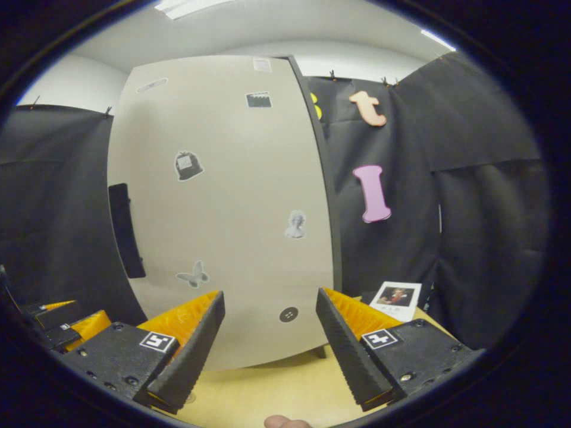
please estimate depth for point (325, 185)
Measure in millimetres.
Looks like 318 millimetres.
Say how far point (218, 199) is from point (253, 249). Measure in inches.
Straight line: 3.6 inches.
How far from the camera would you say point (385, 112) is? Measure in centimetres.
It's 91.2 centimetres away.
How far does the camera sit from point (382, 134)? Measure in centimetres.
Its depth is about 90.9 centimetres.
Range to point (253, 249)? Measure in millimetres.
Approximately 260 millimetres.
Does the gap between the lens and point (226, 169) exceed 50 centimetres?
No
